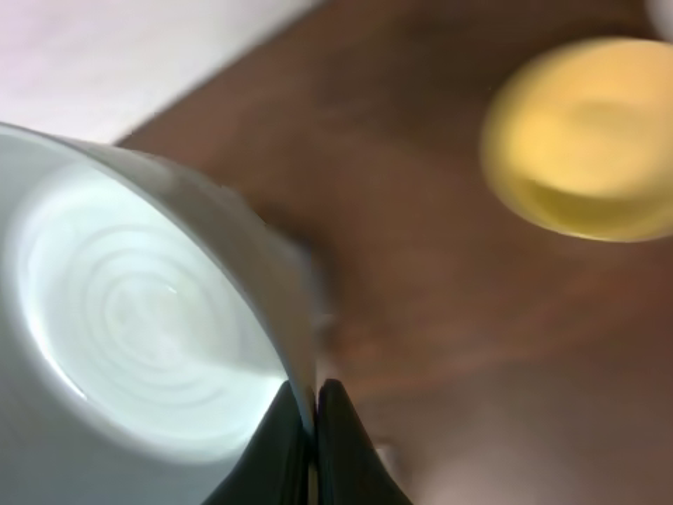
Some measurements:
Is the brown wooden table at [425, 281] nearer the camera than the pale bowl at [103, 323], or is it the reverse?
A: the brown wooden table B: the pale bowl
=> B
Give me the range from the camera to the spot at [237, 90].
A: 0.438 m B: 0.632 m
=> A
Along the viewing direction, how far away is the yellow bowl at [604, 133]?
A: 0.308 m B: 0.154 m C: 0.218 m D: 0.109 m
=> A
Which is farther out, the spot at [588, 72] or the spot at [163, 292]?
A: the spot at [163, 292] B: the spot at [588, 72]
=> B
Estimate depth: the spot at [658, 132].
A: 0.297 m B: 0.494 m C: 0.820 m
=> A
